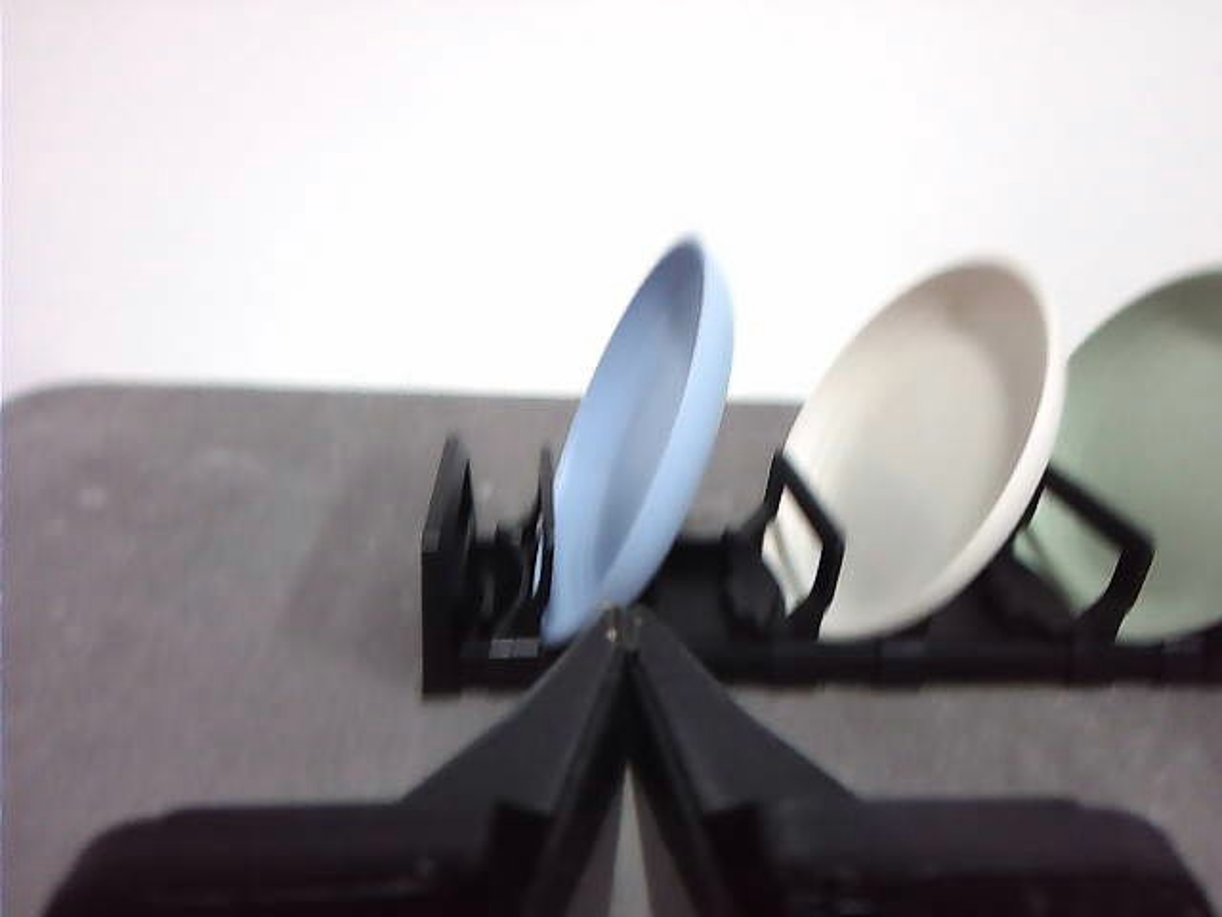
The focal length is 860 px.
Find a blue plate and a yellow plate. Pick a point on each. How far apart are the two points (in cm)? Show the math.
Blue plate: at (644, 440), depth ≈ 47.7 cm
Yellow plate: at (930, 446), depth ≈ 45.2 cm
Gap across the image ≈ 14.8 cm
Depth gap = 47.7 - 45.2 = 2.5 cm
Distance = sqrt(gap across the image^2 + depth gap^2) = sqrt(14.8^2 + 2.5^2) = 15.0 cm
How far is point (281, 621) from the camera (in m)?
0.439
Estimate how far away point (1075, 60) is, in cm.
71.0
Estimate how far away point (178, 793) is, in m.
0.332
